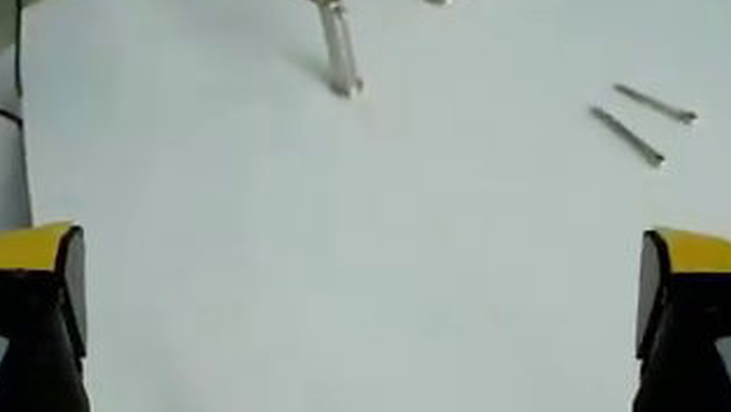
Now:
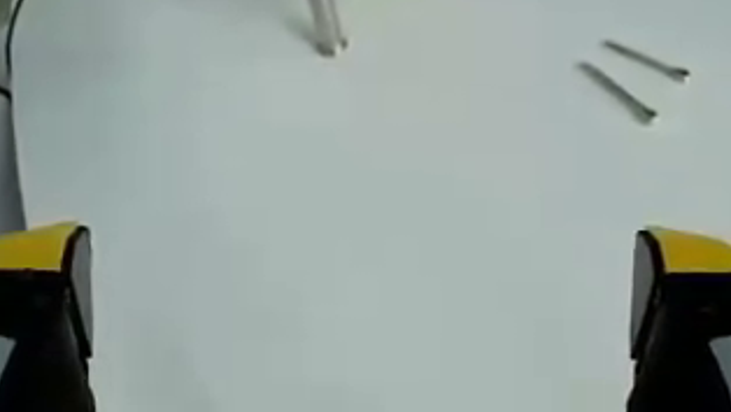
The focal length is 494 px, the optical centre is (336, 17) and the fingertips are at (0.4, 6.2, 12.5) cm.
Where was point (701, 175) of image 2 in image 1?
[706, 215]
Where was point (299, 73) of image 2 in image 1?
[311, 111]
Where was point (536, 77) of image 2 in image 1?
[547, 121]
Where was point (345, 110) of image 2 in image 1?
[357, 149]
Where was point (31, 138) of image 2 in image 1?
[42, 166]
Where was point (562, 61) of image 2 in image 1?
[572, 105]
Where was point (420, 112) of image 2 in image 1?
[433, 154]
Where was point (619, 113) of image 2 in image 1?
[628, 157]
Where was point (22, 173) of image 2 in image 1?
[32, 202]
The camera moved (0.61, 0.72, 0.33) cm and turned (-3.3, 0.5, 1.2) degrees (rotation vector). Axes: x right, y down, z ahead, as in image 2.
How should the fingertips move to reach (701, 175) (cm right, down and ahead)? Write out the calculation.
Same point in image 1: (706, 215)
Lens distortion: too large to triangulate
Depth ≈ 16.2 cm
Right of the camera ≈ 15.8 cm
Down from the camera ≈ 6.9 cm
From the fingertips = (right, down, depth) − fingertips = (15.8, 6.9, 16.2) − (0.4, 6.2, 12.5) = (15.4, 0.7, 3.7) cm
Between the fingers? no
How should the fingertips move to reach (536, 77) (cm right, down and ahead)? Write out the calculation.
Same point in image 1: (547, 121)
Lens distortion: too large to triangulate
Depth ≈ 23.8 cm
Right of the camera ≈ 10.3 cm
Down from the camera ≈ 3.1 cm
From the fingertips = (right, down, depth) − fingertips = (10.3, 3.1, 23.8) − (0.4, 6.2, 12.5) = (9.9, -3.1, 11.3) cm
Between the fingers? no
